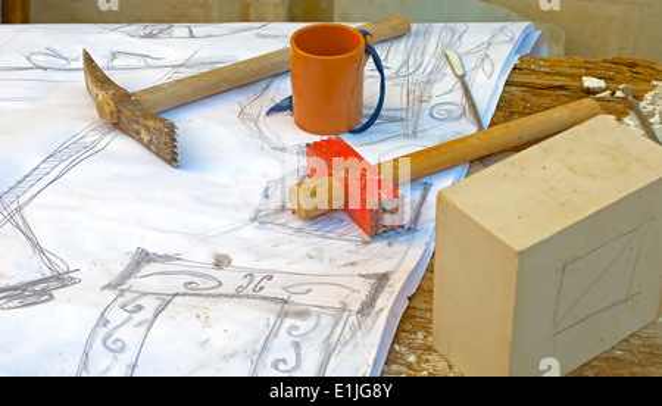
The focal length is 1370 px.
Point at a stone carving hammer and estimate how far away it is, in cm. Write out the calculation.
Position in the image: (380, 178)
Edges: (292, 205), (600, 111)
Size in the image = sqrt((600 - 292)^2 + (205 - 111)^2) = 322 px
True size: about 27.7 cm
Depth = focal length * true size / size in the image = 1370 * 27.7 / 322 = 117.9 cm
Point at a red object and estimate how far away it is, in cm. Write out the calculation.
Position in the image: (359, 186)
Edges: (318, 141), (397, 227)
Size in the image = sqrt((397 - 318)^2 + (227 - 141)^2) = 117 px
True size: about 9.8 cm
Depth = focal length * true size / size in the image = 1370 * 9.8 / 117 = 114.8 cm
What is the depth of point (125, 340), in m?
1.051
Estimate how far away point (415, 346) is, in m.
1.071
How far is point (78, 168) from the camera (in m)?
1.233
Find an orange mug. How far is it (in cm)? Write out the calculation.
Position in the image: (330, 78)
Edges: (328, 134), (333, 24)
Size in the image = sqrt((333 - 328)^2 + (134 - 24)^2) = 110 px
True size: about 10.3 cm
Depth = focal length * true size / size in the image = 1370 * 10.3 / 110 = 128.3 cm
